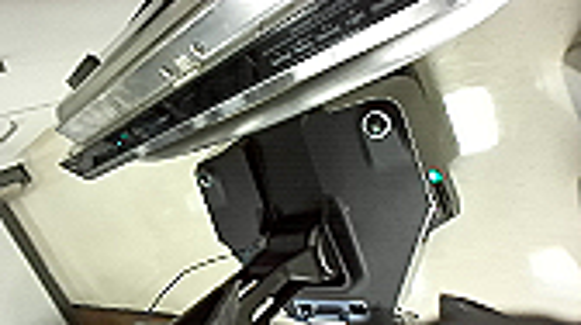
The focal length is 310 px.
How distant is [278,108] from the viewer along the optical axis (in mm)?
333

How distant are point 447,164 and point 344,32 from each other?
0.724 metres

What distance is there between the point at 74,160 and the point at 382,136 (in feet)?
1.771

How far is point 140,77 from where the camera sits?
29.9 cm

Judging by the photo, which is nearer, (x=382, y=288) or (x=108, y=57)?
(x=108, y=57)

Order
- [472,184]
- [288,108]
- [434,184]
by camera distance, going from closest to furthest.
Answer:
1. [288,108]
2. [434,184]
3. [472,184]

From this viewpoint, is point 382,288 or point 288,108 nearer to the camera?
point 288,108

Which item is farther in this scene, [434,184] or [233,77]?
[434,184]

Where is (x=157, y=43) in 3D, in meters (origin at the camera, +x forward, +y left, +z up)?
(0.265, 0.112, 0.101)

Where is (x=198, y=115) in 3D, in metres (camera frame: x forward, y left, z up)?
(0.302, 0.088, 0.045)

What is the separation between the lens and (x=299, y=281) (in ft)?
2.312

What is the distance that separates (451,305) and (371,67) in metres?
0.235

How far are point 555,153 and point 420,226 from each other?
0.397 metres

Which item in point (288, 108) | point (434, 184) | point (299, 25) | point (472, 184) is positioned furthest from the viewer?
point (472, 184)

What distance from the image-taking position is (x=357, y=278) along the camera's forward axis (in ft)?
2.471

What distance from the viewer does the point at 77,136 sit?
17.03 inches

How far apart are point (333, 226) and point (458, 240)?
0.420m

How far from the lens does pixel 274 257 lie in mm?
723

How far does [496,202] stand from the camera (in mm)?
820

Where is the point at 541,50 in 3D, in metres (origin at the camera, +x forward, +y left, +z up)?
(0.681, -0.550, 0.246)

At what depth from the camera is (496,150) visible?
2.563 ft

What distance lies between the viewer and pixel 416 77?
799mm

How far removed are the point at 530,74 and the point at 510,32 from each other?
10.5cm
